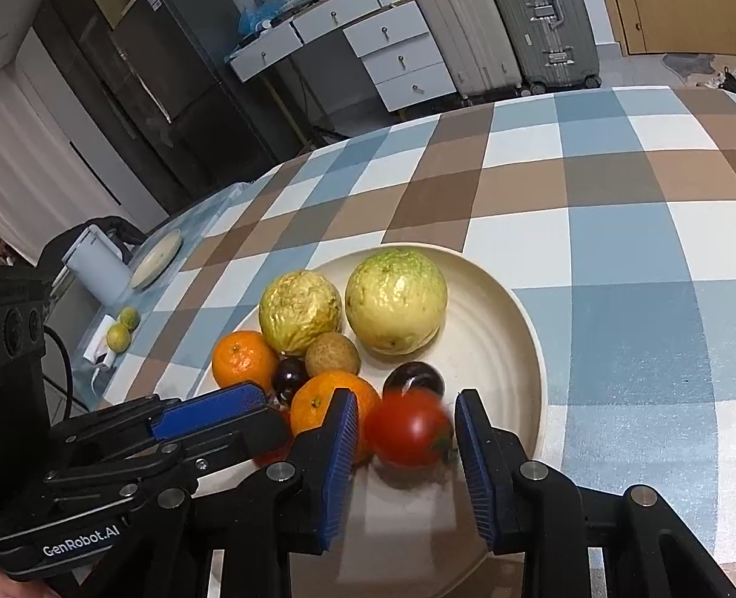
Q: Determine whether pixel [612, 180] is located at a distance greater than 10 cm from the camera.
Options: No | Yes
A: Yes
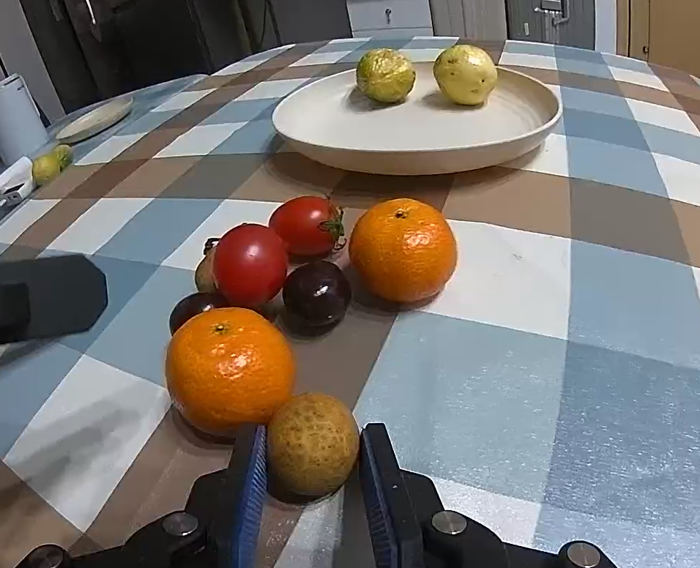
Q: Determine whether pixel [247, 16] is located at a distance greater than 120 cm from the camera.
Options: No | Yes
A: Yes
